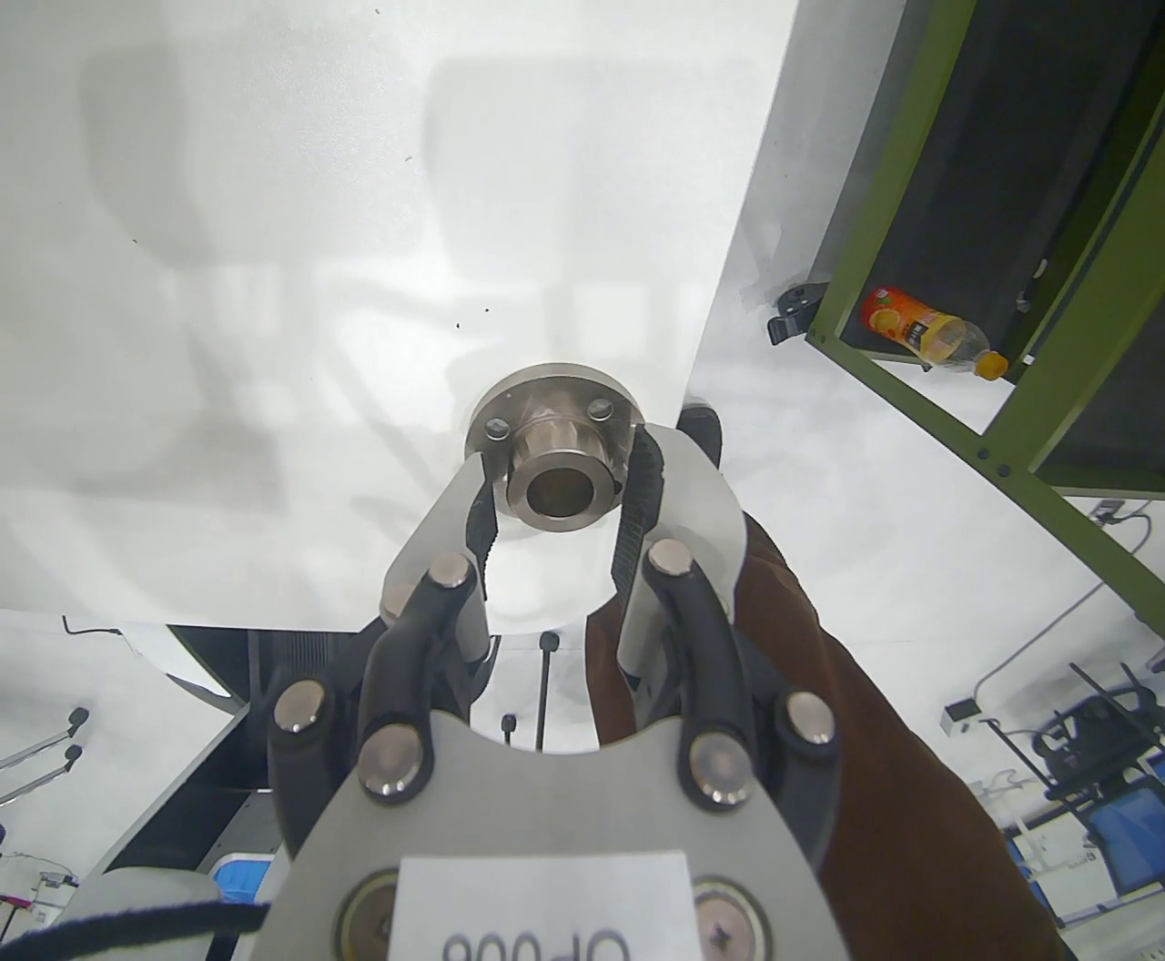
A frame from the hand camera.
- how long is the orange drink bottle at x=928, y=331
Use cm. Number only.
= 19.1
- Estimate the true distance between the orange drink bottle at x=928, y=331 and the round metal flange at x=555, y=455. Use cm. Number only.
= 63.8
- Before the grasp: does the orange drink bottle at x=928, y=331 fit within a 5 centimeters grip aperture?
= Nope.
- Estimate how far from the lens the round metal flange at x=555, y=455 is. Use cm. Number only.
= 11.3
